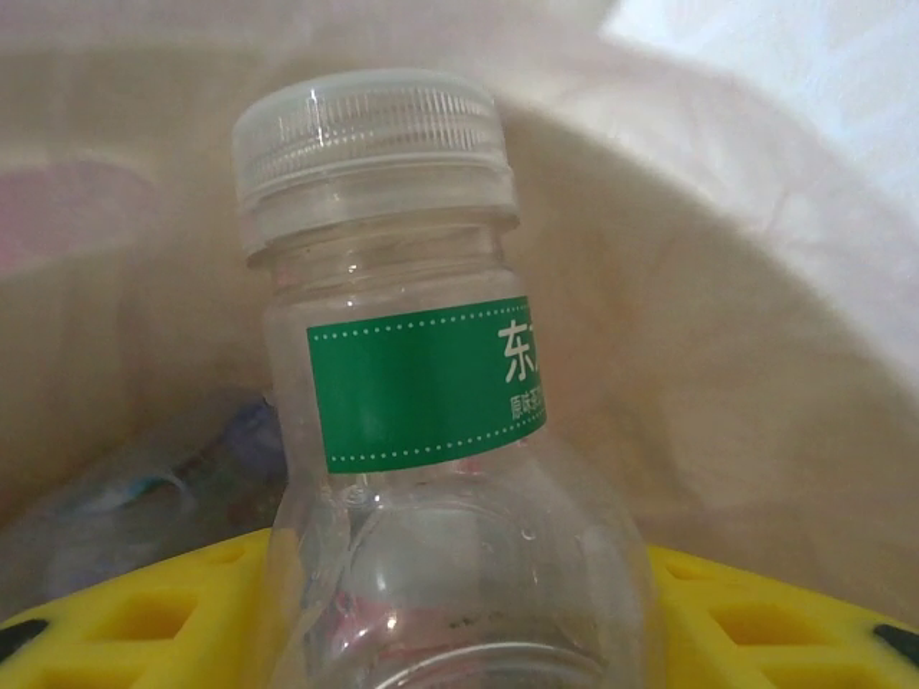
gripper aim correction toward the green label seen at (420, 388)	left: 0.6cm, then up: 3.7cm
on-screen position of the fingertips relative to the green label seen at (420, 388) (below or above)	below
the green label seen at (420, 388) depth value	7.2cm
